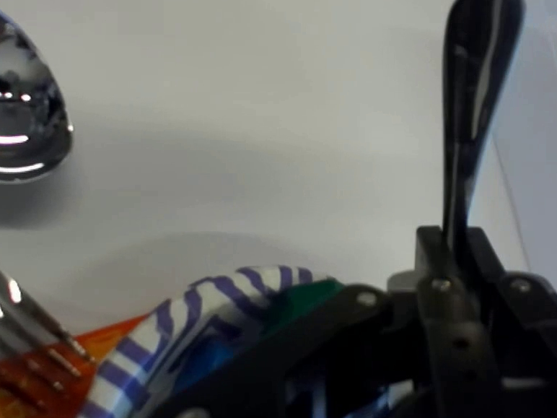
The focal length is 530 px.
Checking: how far is the surface at (x=376, y=19) from my camera right now? 12.4in
Let me know the depth of the surface at (x=133, y=323). 8.3in
By what amount is the surface at (x=299, y=93) deeper than the surface at (x=97, y=115)? 2.0in
In the actual world, the surface at (x=299, y=93) is how far from the surface at (x=79, y=70)? 4.0in
The surface at (x=369, y=207) or the surface at (x=79, y=70), which one's closer? The surface at (x=79, y=70)
